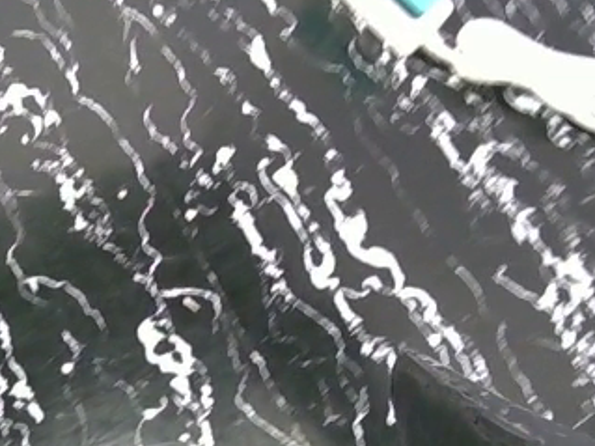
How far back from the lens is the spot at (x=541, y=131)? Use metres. ~0.65 m
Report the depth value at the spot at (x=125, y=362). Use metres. ~0.44 m
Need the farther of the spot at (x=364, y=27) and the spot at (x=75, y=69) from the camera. The spot at (x=364, y=27)
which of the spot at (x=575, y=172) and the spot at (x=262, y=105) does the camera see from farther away The spot at (x=575, y=172)
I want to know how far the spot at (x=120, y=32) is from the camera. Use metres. ~0.54 m
